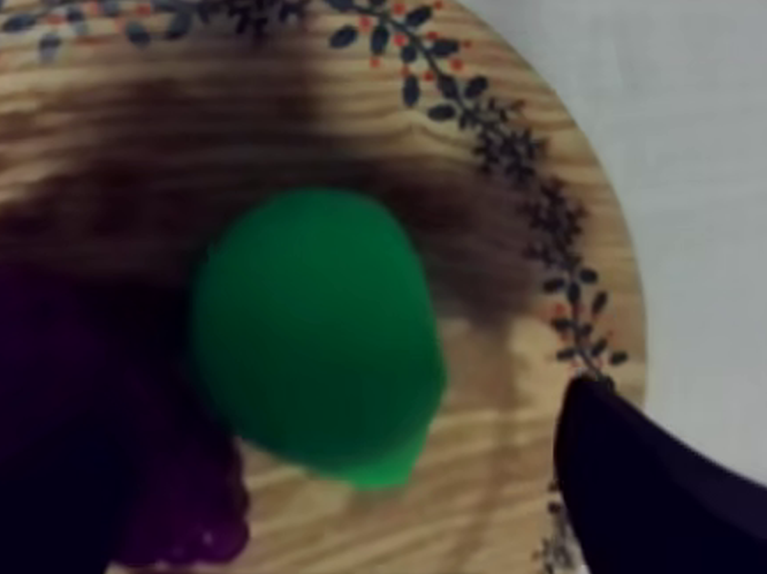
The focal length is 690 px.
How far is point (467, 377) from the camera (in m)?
0.206
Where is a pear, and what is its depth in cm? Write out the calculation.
Location: (318, 339)
Edge pixels: (273, 454), (372, 200)
Size in pixels = sqrt((372 - 273)^2 + (454 - 200)^2) = 273 px
Actual size: about 6.0 cm
Distance from the camera = focal length * actual size / size in pixels = 690 * 6.0 / 273 = 15.2 cm
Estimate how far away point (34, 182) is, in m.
0.159
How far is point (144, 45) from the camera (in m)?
0.155
